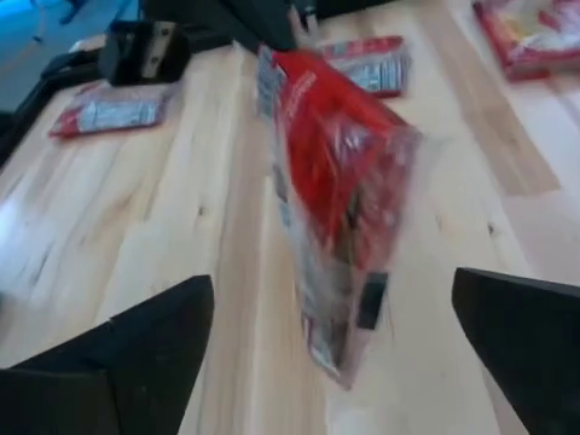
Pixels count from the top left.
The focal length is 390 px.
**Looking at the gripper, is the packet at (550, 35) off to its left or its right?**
right

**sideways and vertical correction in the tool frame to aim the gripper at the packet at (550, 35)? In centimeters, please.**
right 23 and up 10

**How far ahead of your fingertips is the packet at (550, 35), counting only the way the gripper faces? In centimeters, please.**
30

